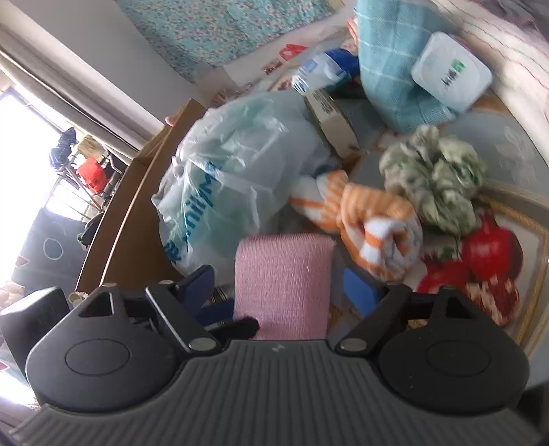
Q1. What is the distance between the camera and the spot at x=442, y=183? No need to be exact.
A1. 14 cm.

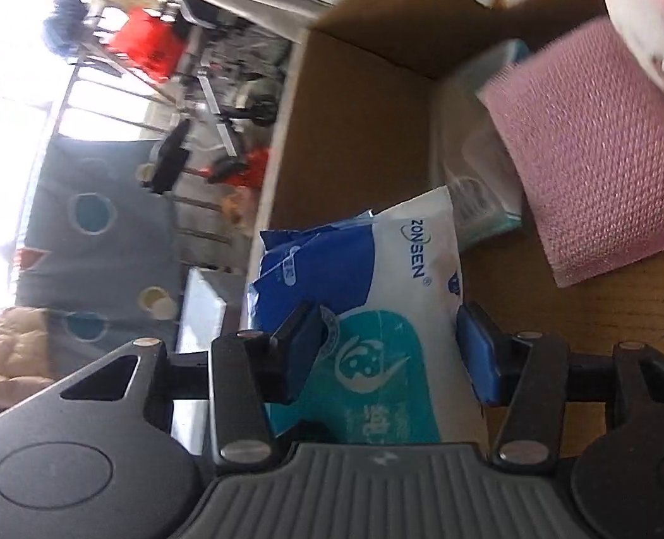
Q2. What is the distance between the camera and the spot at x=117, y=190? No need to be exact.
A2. 216 cm.

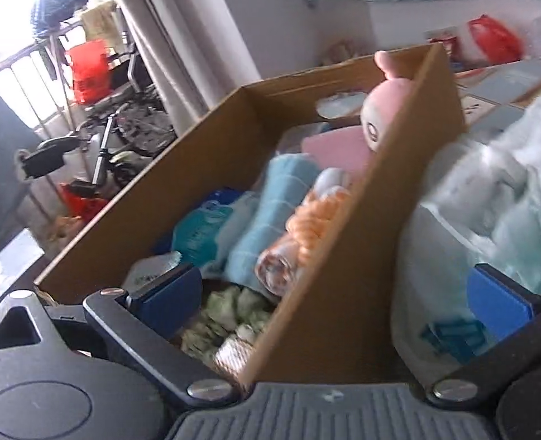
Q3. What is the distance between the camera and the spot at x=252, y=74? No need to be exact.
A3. 167 cm.

